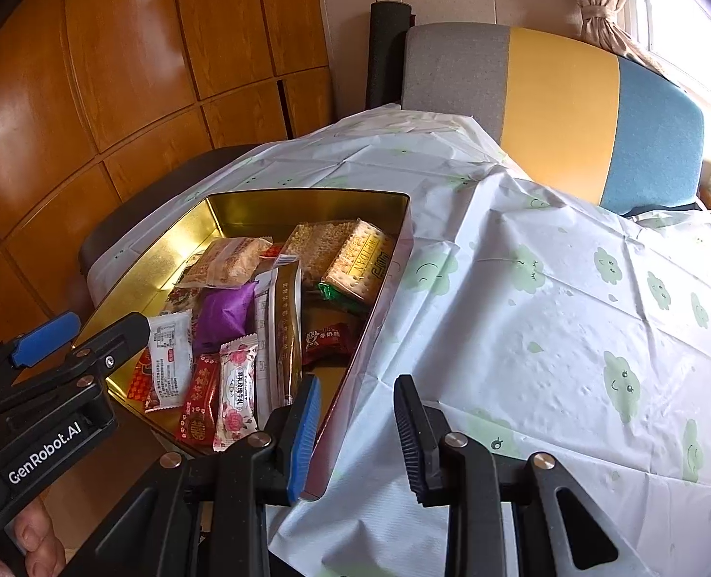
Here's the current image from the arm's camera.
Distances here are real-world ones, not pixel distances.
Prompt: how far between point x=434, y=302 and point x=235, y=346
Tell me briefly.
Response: Around 16.8 centimetres.

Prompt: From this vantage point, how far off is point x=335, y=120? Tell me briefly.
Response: Close to 139.9 centimetres.

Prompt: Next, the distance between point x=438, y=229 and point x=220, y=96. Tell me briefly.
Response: That's roughly 98.6 centimetres.

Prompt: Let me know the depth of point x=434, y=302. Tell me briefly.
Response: It's about 25.3 centimetres away.

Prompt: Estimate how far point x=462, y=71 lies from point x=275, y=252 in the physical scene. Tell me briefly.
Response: It's about 92.6 centimetres.

